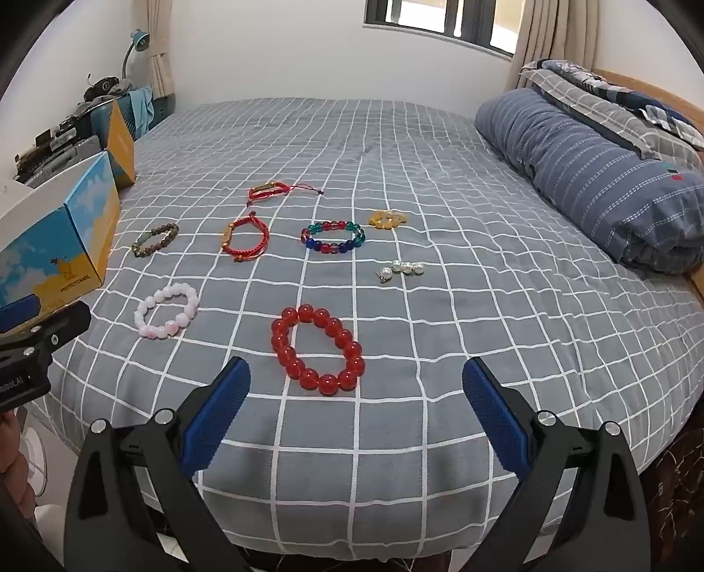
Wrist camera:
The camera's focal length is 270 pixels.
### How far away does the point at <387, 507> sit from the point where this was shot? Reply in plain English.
Relative to the camera, the point at <387, 507> sits at a depth of 0.125 m.

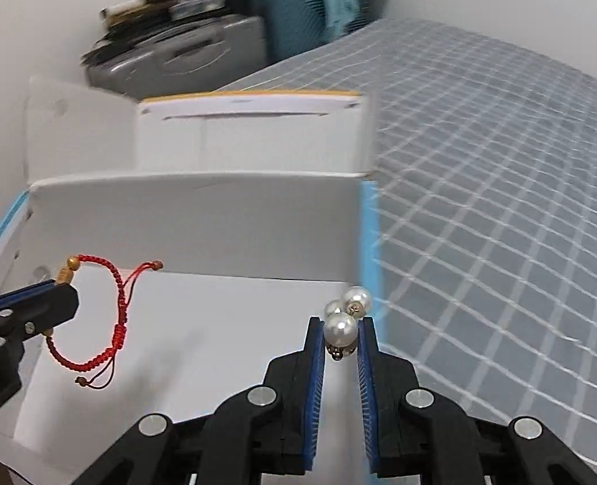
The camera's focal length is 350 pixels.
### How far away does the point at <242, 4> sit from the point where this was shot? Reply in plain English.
Relative to the camera, the point at <242, 4> sits at a depth of 0.819 m.

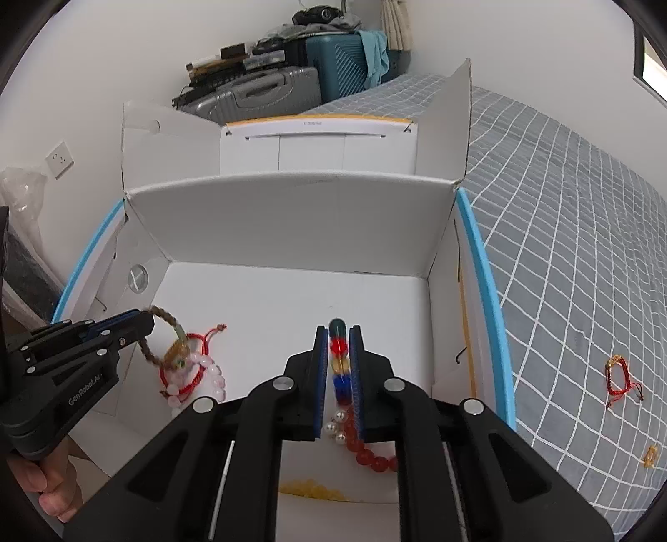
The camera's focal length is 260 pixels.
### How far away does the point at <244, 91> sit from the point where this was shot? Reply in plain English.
Relative to the camera, the point at <244, 91> sits at a depth of 0.551 m.

